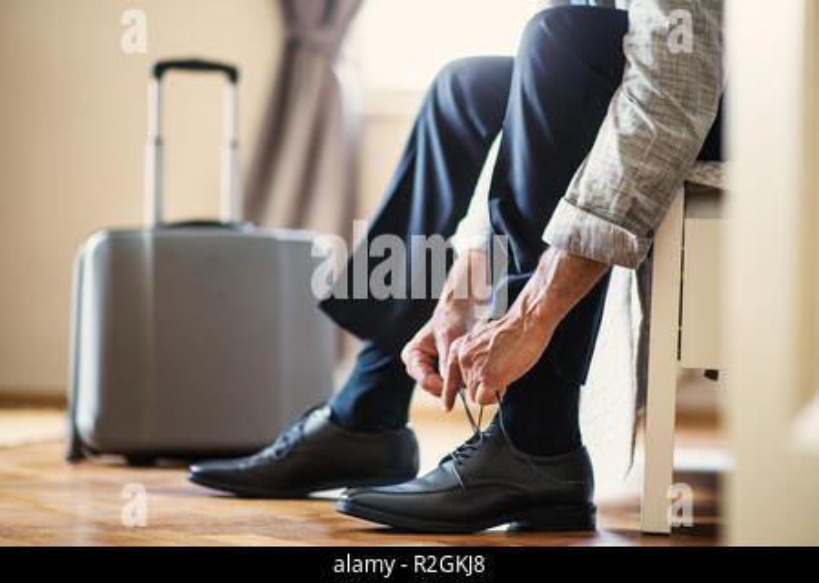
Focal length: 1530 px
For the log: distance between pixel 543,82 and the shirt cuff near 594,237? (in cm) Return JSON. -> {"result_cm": 20.6}
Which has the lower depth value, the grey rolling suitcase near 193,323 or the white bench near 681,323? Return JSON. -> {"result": "white bench"}
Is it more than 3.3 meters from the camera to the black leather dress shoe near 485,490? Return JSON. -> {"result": false}
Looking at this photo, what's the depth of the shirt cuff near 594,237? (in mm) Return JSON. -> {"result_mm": 1713}
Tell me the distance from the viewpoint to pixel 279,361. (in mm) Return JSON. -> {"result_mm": 2651}
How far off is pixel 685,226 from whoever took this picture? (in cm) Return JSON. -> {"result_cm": 183.0}
